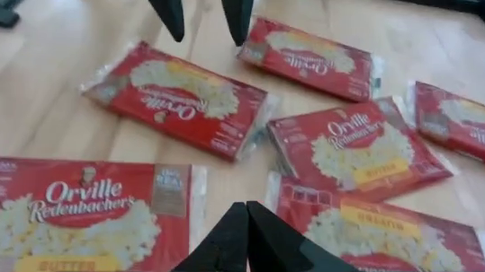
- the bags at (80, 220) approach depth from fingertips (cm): 8.3
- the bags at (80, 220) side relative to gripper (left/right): left
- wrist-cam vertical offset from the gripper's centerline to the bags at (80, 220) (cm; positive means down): 5.4
